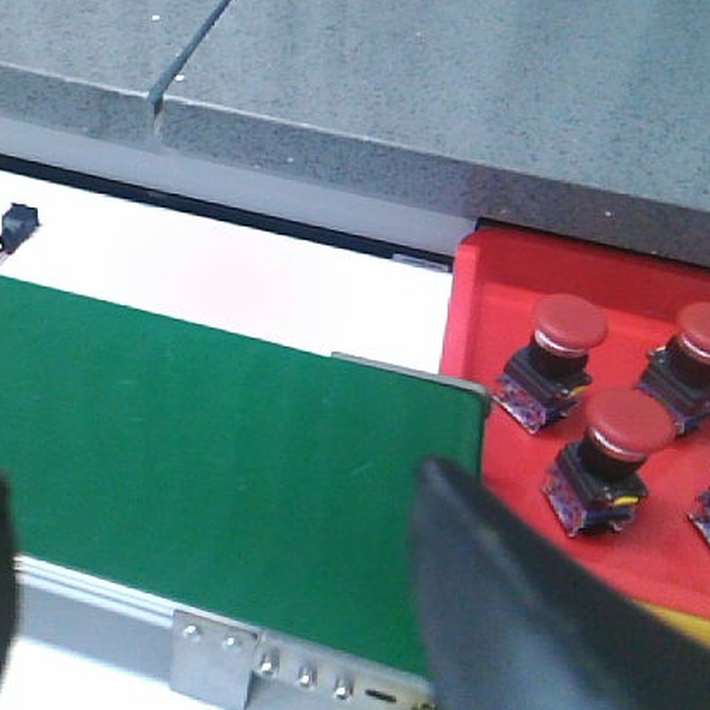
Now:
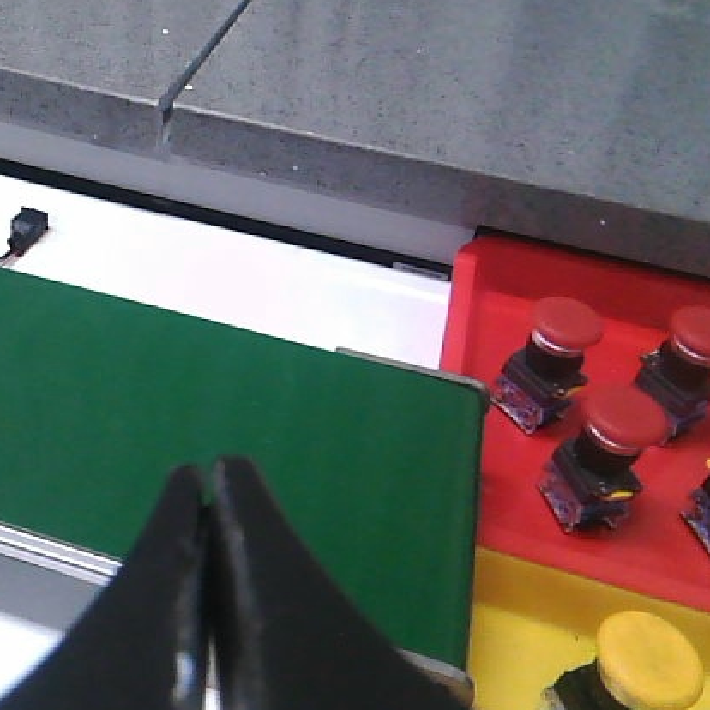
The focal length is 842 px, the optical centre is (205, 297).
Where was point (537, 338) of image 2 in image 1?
[540, 338]
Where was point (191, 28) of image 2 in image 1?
[182, 13]
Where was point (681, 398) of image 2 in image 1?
[689, 397]
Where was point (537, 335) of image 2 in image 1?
[540, 335]
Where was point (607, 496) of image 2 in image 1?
[612, 502]
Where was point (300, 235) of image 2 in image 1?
[297, 227]
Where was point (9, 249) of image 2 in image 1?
[0, 247]
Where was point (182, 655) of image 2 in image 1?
on the gripper
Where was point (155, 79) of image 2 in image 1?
[144, 69]
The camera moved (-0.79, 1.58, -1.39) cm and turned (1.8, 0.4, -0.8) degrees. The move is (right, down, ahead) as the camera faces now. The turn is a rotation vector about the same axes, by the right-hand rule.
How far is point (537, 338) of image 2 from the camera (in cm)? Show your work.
In image 1: (540, 338)
Lens distortion: small
With the camera's turn undone = (540, 338) rotated by (-1.8, -0.4, 0.8) degrees = (533, 369)
Disparity in y = 369 - 338 = 31 px
Pixels from centre = 369 - 297 = 72 px
Depth = (focal length × move down - pixels from centre × move ahead) / disparity = (842 × 1.58 - 72 × (-1.39)) / 31 = (1330.36 - (-100.08)) / 31 = 1430.44 / 31 = 46.1 cm
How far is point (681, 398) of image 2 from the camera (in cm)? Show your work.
In image 1: (689, 397)
Lens distortion: small
With the camera's turn undone = (689, 397) rotated by (-1.8, -0.4, 0.8) degrees = (682, 430)
Disparity in y = 430 - 398 = 32 px
Pixels from centre = 430 - 297 = 133 px
Depth = (focal length × move down - pixels from centre × move ahead) / disparity = (842 × 1.58 - 133 × (-1.39)) / 32 = (1330.36 - (-184.87)) / 32 = 1515.23 / 32 = 47.4 cm
